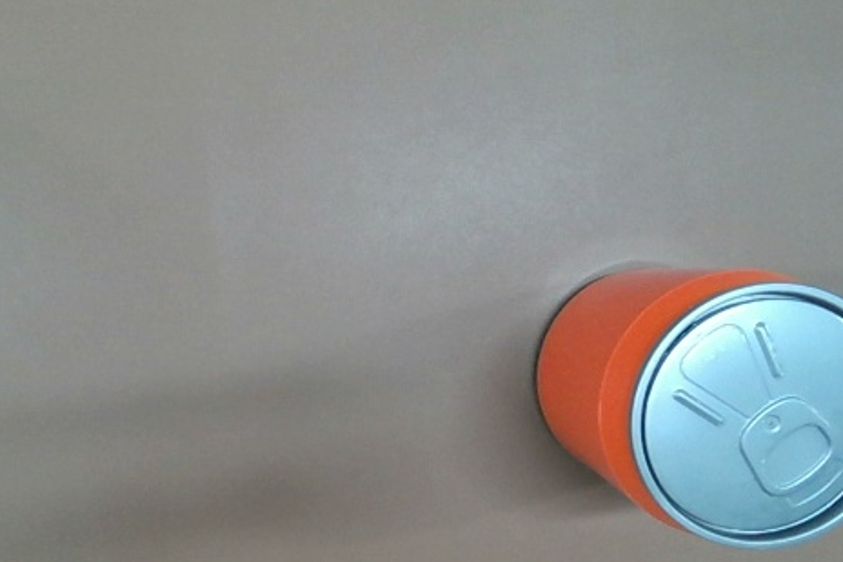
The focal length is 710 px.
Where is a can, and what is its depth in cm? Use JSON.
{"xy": [733, 397], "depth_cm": 42.5}
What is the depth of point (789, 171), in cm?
59.0
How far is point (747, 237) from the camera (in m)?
0.60
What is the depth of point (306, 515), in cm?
64.6
